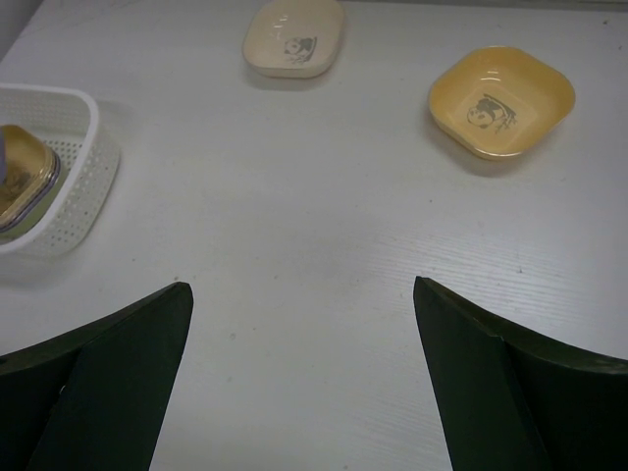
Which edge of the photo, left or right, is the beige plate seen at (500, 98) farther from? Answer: left
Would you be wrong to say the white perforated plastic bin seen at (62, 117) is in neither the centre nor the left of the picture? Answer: yes
